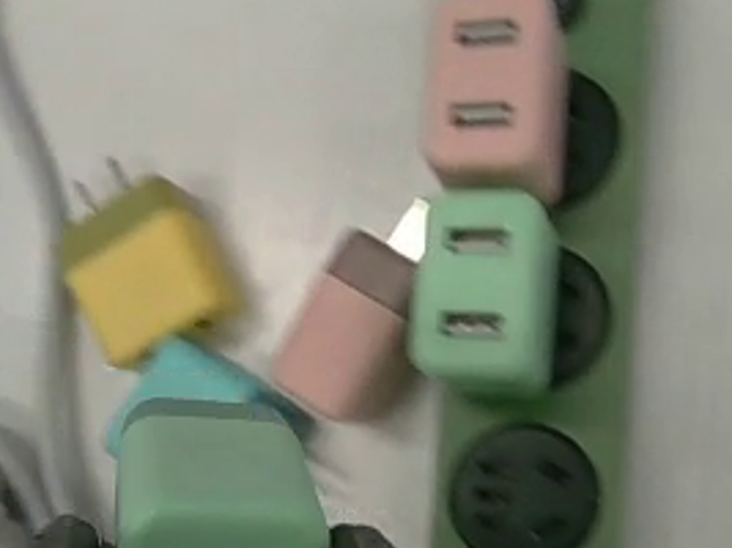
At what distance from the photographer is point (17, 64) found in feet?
1.182

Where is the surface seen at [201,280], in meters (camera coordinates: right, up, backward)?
(-0.047, -0.002, -0.304)

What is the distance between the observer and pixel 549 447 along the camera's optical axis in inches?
10.50

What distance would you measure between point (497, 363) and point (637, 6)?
0.109 metres

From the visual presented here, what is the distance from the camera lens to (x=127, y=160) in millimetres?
344

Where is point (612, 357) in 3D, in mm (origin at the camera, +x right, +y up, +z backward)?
(59, -21, -271)

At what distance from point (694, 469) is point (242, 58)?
17.9 cm

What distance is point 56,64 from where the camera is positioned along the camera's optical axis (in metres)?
0.357

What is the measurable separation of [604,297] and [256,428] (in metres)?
0.145

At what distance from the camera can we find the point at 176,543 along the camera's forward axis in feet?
0.382

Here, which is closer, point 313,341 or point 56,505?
point 313,341

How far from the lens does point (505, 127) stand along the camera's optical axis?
0.239 meters

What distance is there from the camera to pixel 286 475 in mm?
131

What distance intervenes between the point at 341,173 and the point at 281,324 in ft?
0.157

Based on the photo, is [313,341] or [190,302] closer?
[313,341]

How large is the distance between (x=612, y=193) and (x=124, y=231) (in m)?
0.134

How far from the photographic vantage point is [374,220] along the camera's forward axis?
0.321 m

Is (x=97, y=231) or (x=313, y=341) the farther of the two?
(x=97, y=231)

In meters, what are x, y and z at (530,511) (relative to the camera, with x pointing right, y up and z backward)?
(0.040, -0.058, -0.265)

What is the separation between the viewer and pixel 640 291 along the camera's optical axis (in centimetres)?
29.9

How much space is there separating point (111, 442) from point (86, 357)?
0.033 metres
